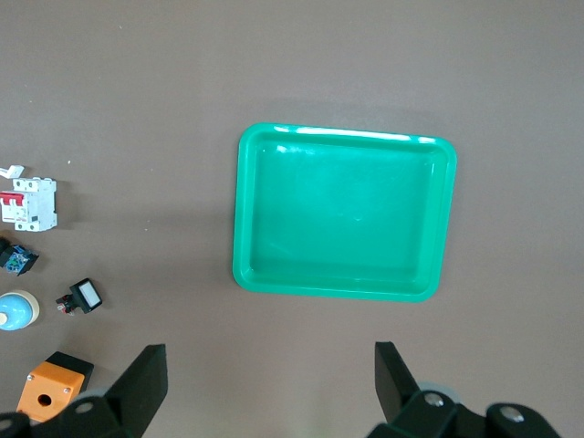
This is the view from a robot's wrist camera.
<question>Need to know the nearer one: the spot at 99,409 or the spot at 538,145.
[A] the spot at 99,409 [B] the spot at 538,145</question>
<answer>A</answer>
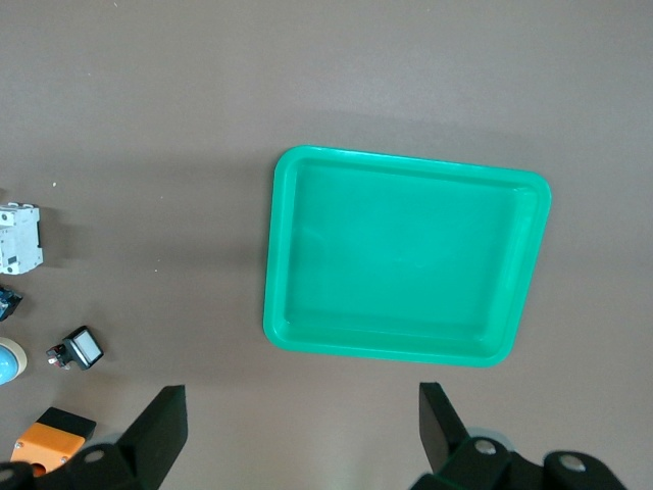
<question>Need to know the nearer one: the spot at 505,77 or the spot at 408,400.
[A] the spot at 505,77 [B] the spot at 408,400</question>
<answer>A</answer>
